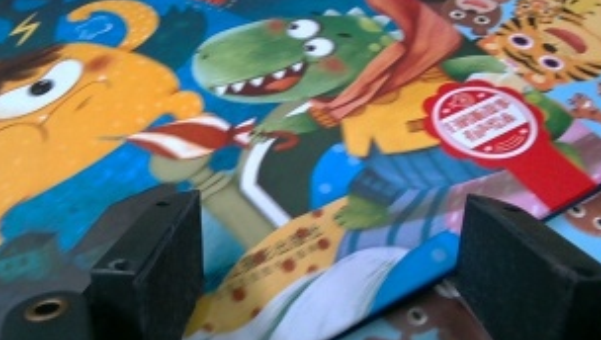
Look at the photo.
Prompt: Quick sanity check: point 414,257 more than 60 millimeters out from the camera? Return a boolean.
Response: True

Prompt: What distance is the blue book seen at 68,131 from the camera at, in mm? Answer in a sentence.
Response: The blue book seen at 68,131 sits 158 millimeters from the camera.

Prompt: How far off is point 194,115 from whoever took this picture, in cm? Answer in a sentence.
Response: Point 194,115 appears at a camera distance of 16.2 centimeters.

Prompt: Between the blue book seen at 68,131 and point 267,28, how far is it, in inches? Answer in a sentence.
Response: The estimated distance from the blue book seen at 68,131 to point 267,28 is 3.7 inches.

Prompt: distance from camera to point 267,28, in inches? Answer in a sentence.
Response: Point 267,28 sits 7.6 inches from the camera.

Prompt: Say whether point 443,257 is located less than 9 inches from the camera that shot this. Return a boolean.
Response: True

